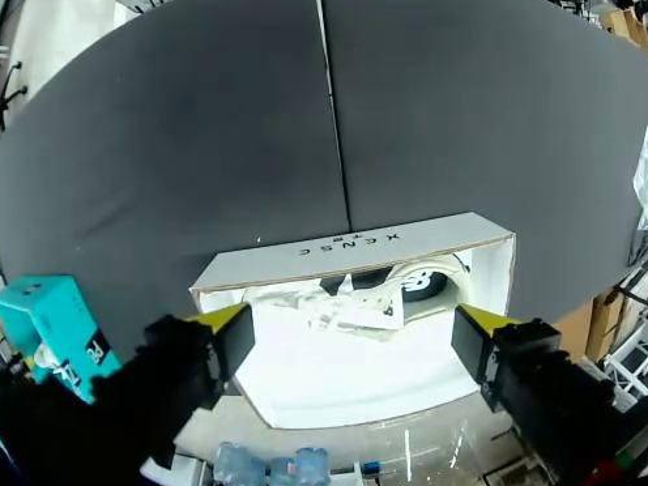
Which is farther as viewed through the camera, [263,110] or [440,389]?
[440,389]

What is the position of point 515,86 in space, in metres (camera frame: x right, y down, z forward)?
(0.286, -0.229, 0.289)

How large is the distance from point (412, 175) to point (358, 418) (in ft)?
1.275

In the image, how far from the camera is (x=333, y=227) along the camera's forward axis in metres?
0.363

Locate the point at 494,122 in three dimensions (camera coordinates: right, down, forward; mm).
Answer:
(243, -169, 311)

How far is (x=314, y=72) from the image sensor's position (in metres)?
0.292

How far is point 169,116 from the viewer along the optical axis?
305 millimetres

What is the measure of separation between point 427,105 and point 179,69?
1.123ft

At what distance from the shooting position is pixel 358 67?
290 millimetres

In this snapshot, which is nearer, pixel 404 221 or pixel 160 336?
pixel 160 336

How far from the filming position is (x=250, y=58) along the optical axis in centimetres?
28.3

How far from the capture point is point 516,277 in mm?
402

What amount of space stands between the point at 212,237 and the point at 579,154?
644 mm

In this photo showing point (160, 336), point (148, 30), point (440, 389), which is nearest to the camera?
point (160, 336)

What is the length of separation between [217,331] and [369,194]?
294 millimetres

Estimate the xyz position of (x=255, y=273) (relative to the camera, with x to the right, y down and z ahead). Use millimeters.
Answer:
(-76, 35, 297)

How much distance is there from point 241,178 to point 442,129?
273 mm

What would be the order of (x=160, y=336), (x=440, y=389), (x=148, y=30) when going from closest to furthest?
(x=160, y=336)
(x=148, y=30)
(x=440, y=389)

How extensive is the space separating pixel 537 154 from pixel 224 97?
477mm

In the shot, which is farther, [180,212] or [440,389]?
[440,389]

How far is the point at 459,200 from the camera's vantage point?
0.352 meters

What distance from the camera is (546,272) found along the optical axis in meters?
0.404

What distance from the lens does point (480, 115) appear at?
30.9cm
